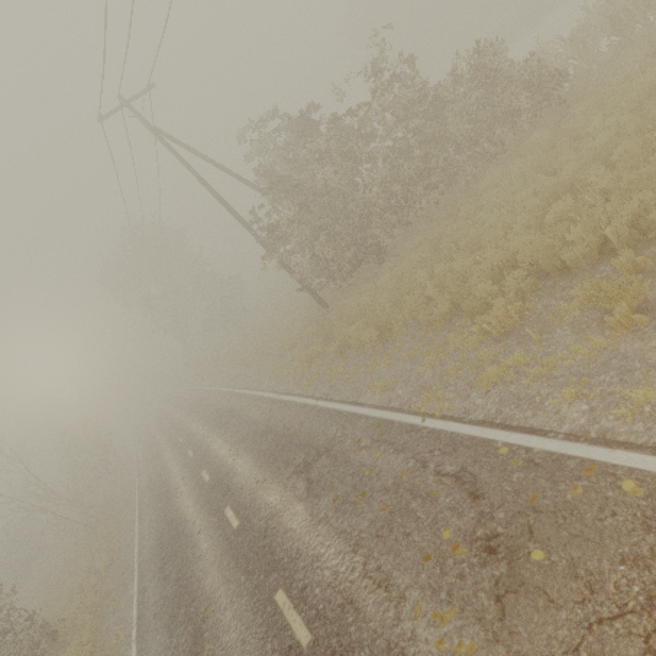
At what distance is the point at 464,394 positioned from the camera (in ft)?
26.4

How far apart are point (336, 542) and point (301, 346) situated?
38.2 ft

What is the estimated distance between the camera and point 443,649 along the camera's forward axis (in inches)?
185

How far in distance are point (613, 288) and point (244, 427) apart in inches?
520

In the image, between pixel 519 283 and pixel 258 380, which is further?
pixel 258 380

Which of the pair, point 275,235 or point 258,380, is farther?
point 258,380

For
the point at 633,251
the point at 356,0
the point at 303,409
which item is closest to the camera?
the point at 633,251

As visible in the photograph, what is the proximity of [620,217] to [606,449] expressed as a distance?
4.43 m

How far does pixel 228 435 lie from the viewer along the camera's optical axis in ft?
58.4

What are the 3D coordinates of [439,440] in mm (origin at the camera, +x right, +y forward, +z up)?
(1718, 7355, -1758)

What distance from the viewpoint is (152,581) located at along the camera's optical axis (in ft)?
42.5

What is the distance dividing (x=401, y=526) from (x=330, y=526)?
174cm

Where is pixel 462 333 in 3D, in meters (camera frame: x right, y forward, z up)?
(2.70, 9.53, -0.11)

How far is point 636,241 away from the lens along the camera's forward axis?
25.0 ft

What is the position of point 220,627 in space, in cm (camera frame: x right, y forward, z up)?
(-193, 826, -533)

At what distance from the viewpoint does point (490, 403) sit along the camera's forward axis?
731 cm

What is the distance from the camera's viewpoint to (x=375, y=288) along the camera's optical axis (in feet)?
53.2

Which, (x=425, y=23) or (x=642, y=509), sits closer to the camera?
(x=642, y=509)

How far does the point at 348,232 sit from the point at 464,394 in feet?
38.6

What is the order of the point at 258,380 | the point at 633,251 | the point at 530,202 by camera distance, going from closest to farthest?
the point at 633,251 < the point at 530,202 < the point at 258,380

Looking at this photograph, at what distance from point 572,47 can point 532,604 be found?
1678 centimetres
